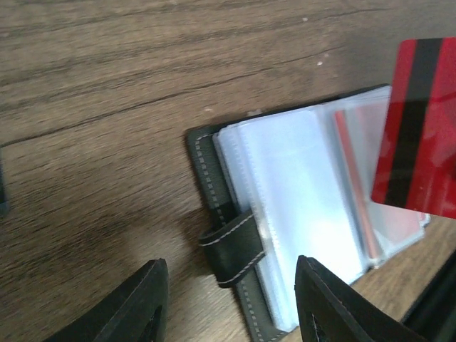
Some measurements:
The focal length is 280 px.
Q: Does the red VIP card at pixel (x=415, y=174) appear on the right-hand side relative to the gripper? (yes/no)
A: yes
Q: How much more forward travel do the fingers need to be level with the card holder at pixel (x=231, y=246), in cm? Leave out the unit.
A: 1.5
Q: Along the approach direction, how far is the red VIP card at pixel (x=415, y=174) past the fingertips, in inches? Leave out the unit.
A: 2.2
